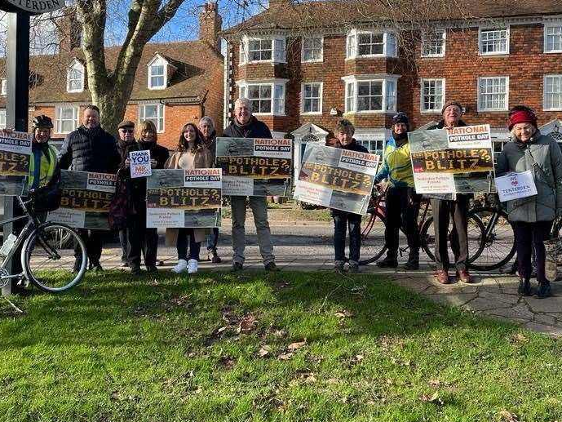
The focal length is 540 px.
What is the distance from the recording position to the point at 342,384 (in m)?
4.04

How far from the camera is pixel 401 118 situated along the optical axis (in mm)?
6754

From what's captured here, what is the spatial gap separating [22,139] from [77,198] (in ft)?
3.35

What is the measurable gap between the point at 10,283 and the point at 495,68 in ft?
97.5

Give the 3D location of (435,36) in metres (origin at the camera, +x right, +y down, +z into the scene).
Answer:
(2.97, -3.38, 10.48)

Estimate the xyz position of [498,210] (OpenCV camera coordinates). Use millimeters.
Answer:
(2634, -21, 6781)

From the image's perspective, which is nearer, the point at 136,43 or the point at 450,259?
the point at 450,259

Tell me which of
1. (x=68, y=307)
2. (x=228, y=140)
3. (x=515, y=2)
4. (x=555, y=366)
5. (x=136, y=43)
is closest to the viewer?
(x=555, y=366)

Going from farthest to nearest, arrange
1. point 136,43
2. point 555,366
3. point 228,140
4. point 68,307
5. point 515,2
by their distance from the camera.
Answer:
point 515,2 → point 136,43 → point 228,140 → point 68,307 → point 555,366

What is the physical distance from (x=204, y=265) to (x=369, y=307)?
8.67 ft

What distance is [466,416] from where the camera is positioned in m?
3.56

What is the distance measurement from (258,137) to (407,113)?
85.4ft

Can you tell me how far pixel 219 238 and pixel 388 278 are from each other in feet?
19.4

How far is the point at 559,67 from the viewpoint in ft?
97.1

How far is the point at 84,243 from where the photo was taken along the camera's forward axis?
6.26 meters

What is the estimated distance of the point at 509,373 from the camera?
4154 millimetres

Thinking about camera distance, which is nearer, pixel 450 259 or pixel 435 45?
pixel 450 259

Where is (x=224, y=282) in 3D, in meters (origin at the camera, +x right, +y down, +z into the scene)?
(-0.64, 0.79, 6.07)

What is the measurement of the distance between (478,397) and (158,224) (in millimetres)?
3916

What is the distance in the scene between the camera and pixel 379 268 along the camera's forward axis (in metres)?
6.99

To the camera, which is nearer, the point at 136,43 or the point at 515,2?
the point at 136,43

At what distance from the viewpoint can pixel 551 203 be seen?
5.67 m

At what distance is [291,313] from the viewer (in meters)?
5.24
